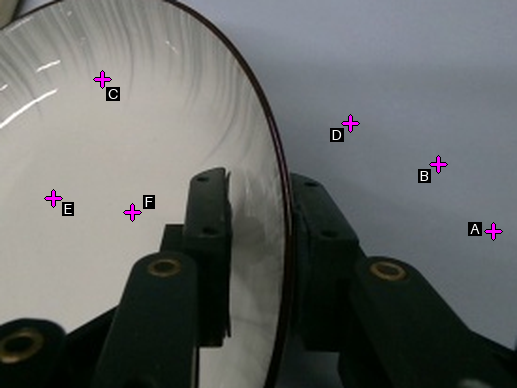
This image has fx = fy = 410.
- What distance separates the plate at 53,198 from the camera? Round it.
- About 19 centimetres.
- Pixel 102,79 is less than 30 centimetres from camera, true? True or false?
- true
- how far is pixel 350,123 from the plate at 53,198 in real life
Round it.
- My estimate is 14 centimetres.
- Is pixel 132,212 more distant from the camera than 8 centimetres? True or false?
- true
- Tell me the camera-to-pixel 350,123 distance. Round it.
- I'd estimate 15 centimetres.
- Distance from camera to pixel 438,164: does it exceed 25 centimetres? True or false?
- false
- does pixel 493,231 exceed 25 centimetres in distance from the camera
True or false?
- false
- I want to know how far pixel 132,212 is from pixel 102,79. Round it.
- roughly 7 centimetres
